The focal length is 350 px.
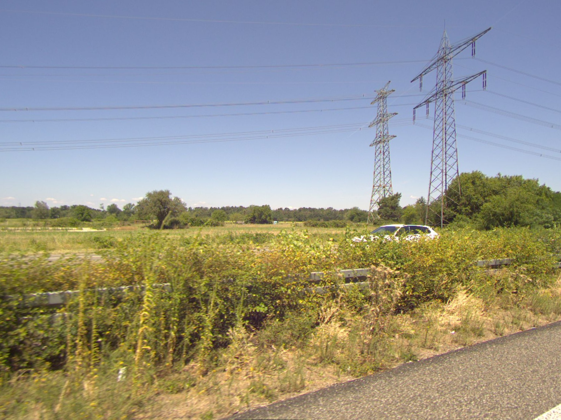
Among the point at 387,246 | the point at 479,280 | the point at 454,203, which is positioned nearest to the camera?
the point at 387,246

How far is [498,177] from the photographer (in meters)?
73.7

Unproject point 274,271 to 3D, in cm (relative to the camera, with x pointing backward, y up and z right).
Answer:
(-391, -67, -8)

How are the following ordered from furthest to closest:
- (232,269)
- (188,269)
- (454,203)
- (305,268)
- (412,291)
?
(454,203)
(412,291)
(305,268)
(232,269)
(188,269)

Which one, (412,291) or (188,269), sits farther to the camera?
(412,291)

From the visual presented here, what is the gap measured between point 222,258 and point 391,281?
2.04m

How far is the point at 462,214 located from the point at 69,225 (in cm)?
8449

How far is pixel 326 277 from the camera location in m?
4.54

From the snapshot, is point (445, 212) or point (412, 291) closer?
point (412, 291)

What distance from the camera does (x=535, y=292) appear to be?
5915 mm

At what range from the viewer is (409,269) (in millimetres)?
5199

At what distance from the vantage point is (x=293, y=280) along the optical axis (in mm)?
3984

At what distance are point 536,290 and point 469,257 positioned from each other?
113 centimetres

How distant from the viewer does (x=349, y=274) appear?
484cm

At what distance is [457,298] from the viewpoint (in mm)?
5464

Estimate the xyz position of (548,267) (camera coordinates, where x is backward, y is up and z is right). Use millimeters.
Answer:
(-8106, -1288, 6179)

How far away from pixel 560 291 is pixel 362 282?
507 cm

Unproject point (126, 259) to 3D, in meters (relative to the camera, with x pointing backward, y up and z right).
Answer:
(-3.36, -0.47, -1.52)

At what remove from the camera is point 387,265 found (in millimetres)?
4942

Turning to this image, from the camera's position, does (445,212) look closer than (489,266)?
No

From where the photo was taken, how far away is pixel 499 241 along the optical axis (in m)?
7.42

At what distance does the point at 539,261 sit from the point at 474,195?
73590 mm

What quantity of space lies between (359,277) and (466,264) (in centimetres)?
239
